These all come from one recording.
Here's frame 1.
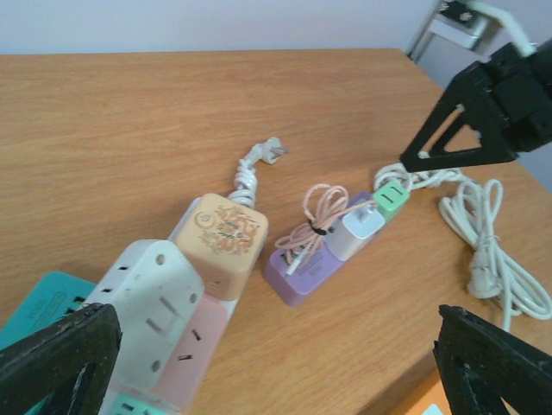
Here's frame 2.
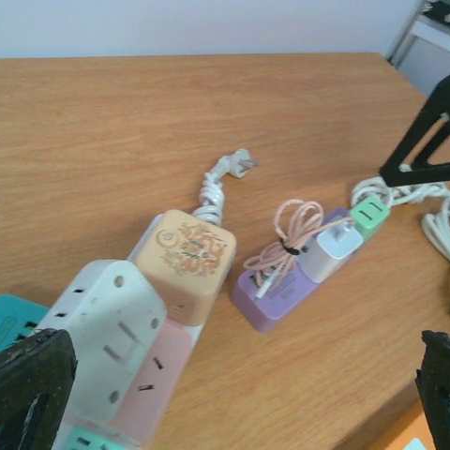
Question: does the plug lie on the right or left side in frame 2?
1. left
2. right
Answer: 2.

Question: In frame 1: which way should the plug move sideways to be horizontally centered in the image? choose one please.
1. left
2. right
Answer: 1.

